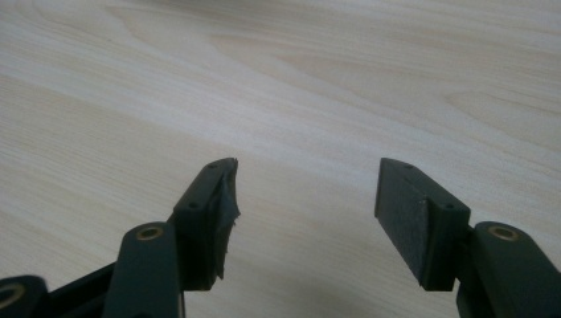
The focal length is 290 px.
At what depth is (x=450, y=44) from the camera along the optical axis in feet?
0.53

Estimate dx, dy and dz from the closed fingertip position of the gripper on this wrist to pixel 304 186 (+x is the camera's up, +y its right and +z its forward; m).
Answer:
(-0.008, 0.004, 0.042)

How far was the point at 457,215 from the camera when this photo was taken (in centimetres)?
6.8

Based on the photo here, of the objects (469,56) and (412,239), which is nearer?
(412,239)

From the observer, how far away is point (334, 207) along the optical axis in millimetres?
149

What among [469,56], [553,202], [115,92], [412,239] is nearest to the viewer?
[412,239]

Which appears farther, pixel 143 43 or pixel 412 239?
pixel 143 43

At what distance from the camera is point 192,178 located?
164mm

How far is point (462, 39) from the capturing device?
0.16 metres

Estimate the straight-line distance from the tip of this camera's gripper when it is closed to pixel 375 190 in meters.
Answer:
0.06

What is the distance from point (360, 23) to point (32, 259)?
23.8 centimetres

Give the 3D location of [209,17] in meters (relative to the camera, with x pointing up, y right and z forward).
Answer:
(0.092, -0.046, 0.188)

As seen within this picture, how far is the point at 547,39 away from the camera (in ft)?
0.50

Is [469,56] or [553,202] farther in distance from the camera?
[469,56]

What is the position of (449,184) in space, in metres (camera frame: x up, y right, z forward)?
(-0.013, 0.085, 0.144)

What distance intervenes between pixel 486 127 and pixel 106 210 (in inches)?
8.42

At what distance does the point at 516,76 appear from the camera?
0.496 feet

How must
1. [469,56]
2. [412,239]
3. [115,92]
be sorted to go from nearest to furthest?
1. [412,239]
2. [469,56]
3. [115,92]

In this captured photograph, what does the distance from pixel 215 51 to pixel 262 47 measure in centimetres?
3.1

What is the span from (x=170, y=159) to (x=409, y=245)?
13.6 cm

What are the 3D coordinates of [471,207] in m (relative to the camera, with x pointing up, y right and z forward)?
(-0.024, 0.094, 0.140)

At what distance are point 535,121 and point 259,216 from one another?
0.15 m

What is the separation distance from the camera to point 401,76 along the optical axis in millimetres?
160

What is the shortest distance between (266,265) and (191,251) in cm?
8.4

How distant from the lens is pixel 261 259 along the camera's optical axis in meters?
0.15

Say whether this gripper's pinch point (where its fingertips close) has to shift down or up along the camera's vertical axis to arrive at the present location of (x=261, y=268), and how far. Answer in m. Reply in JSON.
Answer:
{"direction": "down", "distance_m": 0.050}

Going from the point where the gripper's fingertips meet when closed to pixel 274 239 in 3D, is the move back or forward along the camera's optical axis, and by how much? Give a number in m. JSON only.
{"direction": "forward", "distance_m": 0.038}
